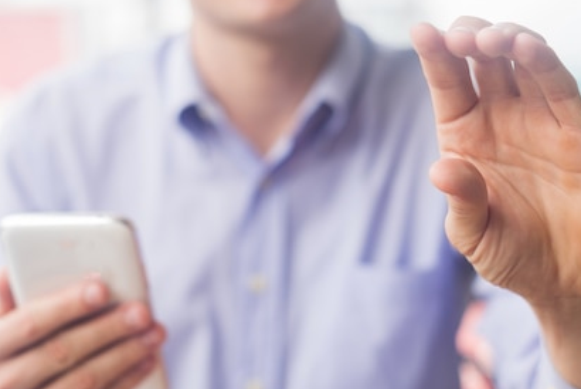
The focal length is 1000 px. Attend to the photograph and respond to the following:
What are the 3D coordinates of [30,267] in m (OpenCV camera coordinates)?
(-0.26, 0.07, 1.00)

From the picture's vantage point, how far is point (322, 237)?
1.40 metres

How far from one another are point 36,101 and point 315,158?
441 mm

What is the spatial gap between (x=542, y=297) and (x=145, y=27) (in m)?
2.12

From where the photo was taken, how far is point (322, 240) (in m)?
1.40

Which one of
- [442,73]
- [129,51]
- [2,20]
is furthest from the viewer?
[2,20]

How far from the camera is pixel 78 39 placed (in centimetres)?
286

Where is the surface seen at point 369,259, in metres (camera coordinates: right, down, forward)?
(0.11, 0.09, 1.40)

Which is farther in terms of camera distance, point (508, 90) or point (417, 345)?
point (417, 345)

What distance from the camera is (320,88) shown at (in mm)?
1415

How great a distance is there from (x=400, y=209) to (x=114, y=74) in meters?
0.50

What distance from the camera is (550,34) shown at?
2852mm

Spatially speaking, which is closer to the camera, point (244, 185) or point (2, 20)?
point (244, 185)

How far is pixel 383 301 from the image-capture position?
1.37 m

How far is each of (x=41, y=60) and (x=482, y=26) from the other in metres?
2.25

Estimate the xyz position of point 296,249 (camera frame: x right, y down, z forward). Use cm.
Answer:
(1, 8, 140)

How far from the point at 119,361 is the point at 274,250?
0.43 metres

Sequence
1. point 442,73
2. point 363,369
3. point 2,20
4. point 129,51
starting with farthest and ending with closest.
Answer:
1. point 2,20
2. point 129,51
3. point 363,369
4. point 442,73

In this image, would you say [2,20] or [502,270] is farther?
[2,20]

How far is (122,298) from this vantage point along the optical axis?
1.00 meters

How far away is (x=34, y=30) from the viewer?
9.34 ft

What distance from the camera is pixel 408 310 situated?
1372 millimetres

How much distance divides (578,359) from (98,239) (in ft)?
1.58
